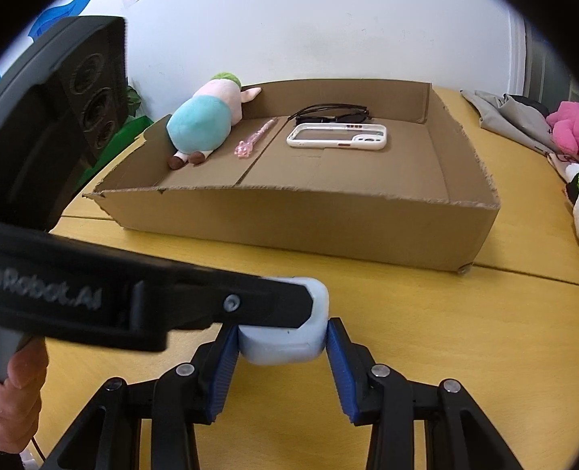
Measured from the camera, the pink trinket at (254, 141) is 390 millimetres away.
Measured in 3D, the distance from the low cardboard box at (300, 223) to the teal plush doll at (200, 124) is 288 millimetres.
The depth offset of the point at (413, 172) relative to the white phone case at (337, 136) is -89 millimetres.
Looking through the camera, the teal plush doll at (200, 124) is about 360 millimetres away.
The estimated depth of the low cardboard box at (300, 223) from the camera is 189 millimetres.
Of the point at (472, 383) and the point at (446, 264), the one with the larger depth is the point at (446, 264).
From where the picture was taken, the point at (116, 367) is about 166 millimetres away.
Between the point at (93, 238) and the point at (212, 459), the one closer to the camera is the point at (212, 459).
